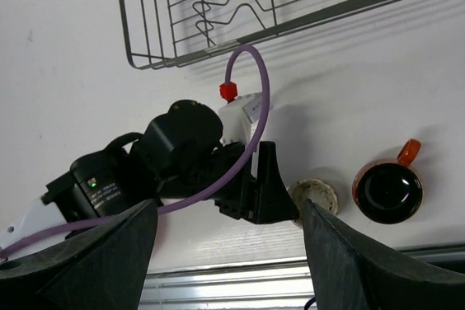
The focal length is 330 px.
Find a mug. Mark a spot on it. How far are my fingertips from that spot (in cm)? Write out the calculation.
Where the fingertips would meet: pixel (227, 208), depth ≈ 14.9 cm
Mug: pixel (387, 194), depth ≈ 39.3 cm
Ahead = object depth - fingertip depth = 39.3 - 14.9 = 24.4 cm
Right of the fingertips ≈ 18.6 cm
Down from the fingertips ≈ 1.3 cm
Total distance = √(ahead² + right² + down²) = √(24.4² + 18.6² + 1.3²) = 30.7 cm
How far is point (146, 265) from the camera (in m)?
0.14
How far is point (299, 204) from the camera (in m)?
0.47
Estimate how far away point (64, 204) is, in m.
0.29
